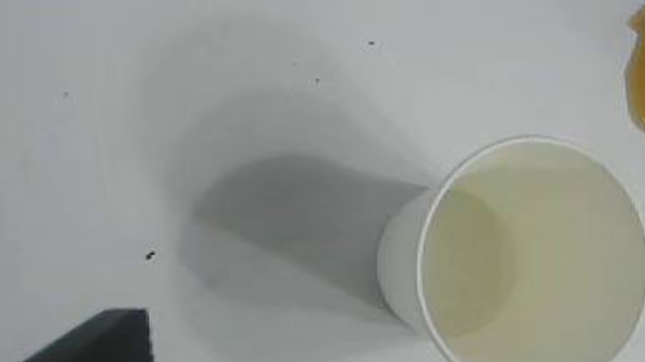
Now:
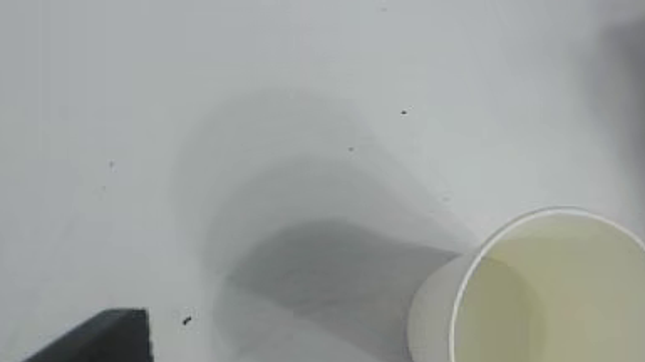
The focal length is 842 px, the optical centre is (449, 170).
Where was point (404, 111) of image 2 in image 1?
[371, 41]
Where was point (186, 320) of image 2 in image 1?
[149, 255]
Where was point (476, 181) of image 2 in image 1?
[446, 113]
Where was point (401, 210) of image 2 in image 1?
[369, 142]
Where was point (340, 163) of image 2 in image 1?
[306, 94]
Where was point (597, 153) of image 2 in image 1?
[569, 85]
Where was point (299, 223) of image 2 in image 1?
[263, 156]
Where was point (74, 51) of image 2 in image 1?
out of view
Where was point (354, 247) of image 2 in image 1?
[321, 180]
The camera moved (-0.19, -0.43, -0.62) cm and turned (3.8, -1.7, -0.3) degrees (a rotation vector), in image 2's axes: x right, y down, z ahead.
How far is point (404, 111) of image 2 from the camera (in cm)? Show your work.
In image 1: (371, 41)
Lens distortion: small
Without the rotation = (371, 41) rotated by (-3.8, 1.7, 0.3) degrees = (397, 98)
Shift in y = 98 - 111 = -13 px
Pixels from centre = 98 - 170 = -72 px
Depth = (focal length * move down - pixels from centre * move ahead) / shift = (842 * (-0.43) - (-72) * (-0.62)) / (-13) = (-362.06 - 44.64) / (-13) = -406.7 / (-13) = 31.3 cm
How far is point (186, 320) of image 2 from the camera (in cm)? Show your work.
In image 1: (149, 255)
Lens distortion: small
Without the rotation = (149, 255) rotated by (-3.8, 1.7, 0.3) degrees = (174, 309)
Shift in x = 174 - 186 = -12 px
Pixels from centre = 174 - 449 = -275 px
Depth = (focal length * move right - pixels from centre * move ahead) / shift = (842 * (-0.19) - (-275) * (-0.62)) / (-12) = (-159.98 - 170.5) / (-12) = -330.48 / (-12) = 27.5 cm
